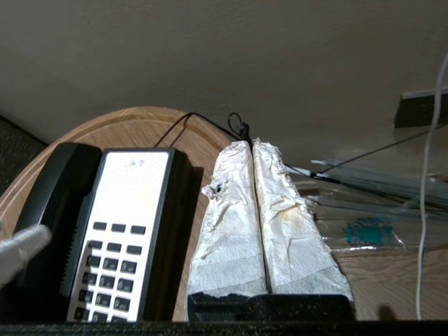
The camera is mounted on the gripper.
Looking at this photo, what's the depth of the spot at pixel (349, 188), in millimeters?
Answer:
About 634 mm
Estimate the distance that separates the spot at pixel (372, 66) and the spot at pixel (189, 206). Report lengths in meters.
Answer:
About 0.347 m
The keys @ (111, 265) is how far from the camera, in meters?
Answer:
About 0.266 m
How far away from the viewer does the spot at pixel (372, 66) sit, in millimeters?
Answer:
About 445 mm
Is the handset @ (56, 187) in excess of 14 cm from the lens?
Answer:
Yes
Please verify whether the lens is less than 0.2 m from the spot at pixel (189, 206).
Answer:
No
